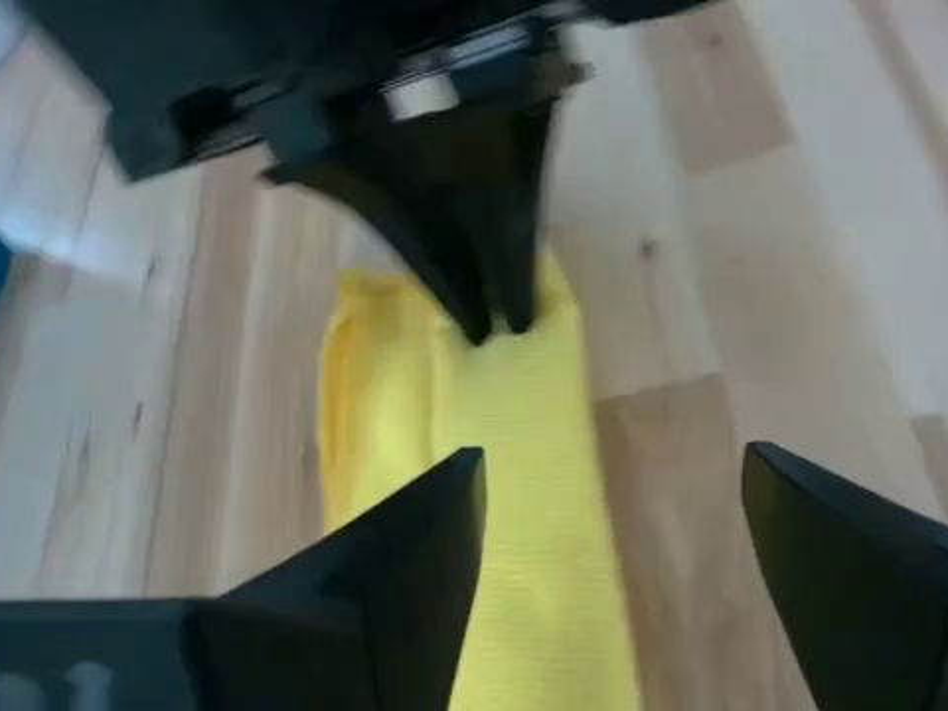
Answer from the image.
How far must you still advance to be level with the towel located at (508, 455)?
7.2 cm.

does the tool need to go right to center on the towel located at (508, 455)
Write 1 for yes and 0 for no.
0

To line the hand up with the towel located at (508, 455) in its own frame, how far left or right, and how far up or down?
2.3 cm to the left, 3.5 cm down.

